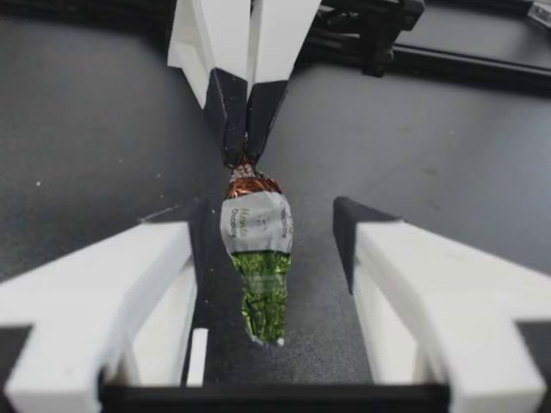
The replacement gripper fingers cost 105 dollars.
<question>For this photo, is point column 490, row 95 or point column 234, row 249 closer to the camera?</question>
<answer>point column 234, row 249</answer>
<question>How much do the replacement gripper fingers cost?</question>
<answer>The replacement gripper fingers cost 105 dollars.</answer>
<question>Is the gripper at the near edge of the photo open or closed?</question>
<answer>Open</answer>
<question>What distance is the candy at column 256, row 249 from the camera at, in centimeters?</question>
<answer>14.0 cm</answer>
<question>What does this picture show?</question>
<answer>A white-and-black gripper is open around a small wrapped candy, which another white gripper with black tips holds at its far end, over a dark surface.</answer>
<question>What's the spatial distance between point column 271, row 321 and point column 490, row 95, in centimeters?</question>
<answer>52.7 cm</answer>
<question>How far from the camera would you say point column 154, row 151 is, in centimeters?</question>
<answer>44.7 cm</answer>
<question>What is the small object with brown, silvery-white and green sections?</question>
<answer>A wrapped candy</answer>
